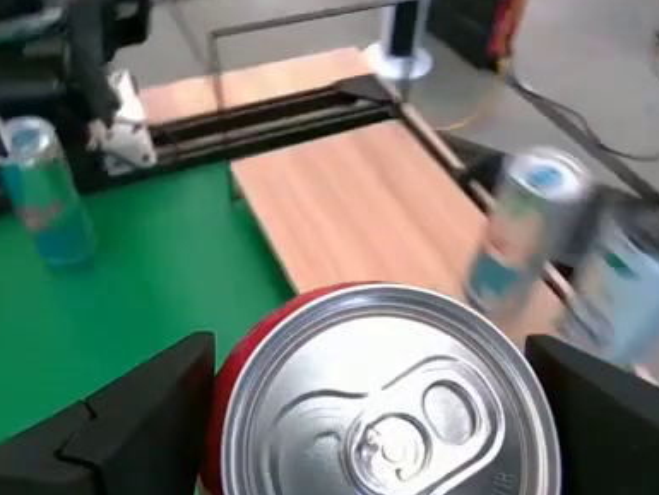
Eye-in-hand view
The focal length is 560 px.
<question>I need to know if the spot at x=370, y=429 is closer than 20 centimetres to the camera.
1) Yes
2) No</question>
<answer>1</answer>
